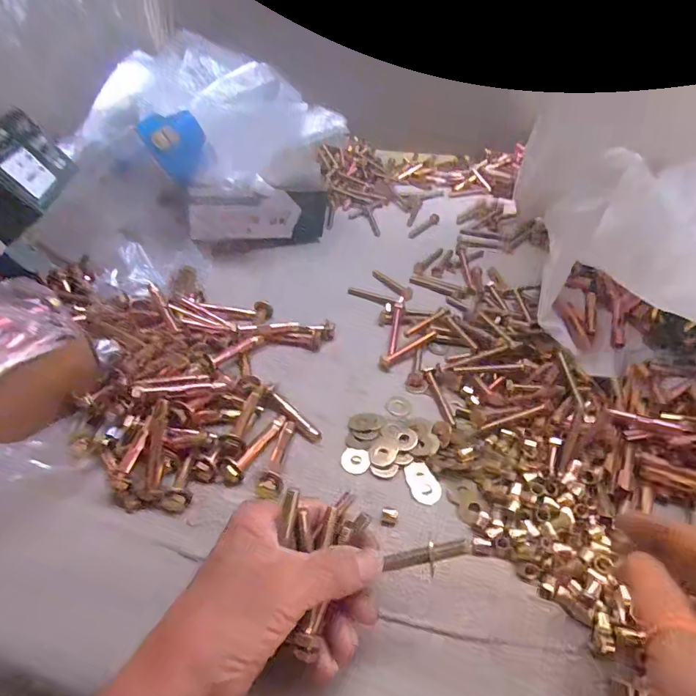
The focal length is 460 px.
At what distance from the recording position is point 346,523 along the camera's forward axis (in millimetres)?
248

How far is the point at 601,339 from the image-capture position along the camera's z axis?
1.385 feet

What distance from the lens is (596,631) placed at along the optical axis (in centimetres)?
25.7

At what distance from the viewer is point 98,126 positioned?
45.8 centimetres

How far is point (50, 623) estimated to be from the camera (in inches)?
12.29

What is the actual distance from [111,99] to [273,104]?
16.5 centimetres

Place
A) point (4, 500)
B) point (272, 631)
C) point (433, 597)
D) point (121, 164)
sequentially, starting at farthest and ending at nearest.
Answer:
1. point (121, 164)
2. point (4, 500)
3. point (433, 597)
4. point (272, 631)

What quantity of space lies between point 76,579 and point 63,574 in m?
0.01

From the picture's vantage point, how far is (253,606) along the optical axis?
0.20 meters

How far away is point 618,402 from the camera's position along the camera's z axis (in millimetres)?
371

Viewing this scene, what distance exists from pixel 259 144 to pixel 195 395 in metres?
0.30

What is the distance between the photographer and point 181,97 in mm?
503

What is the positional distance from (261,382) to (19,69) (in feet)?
1.63

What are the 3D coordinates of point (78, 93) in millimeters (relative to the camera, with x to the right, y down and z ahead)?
(-368, -347, 626)

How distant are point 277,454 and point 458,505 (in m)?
0.14

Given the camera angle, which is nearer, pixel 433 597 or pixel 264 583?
pixel 264 583

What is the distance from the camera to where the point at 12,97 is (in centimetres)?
52.7

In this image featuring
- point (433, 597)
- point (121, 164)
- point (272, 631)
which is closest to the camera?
point (272, 631)

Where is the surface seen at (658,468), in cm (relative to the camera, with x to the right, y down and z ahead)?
(22.5, 8.7, 33.3)

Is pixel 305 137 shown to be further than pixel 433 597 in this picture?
Yes

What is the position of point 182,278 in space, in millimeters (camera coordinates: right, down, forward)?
(-173, -73, 478)

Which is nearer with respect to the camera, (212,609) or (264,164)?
(212,609)

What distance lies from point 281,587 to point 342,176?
0.61m
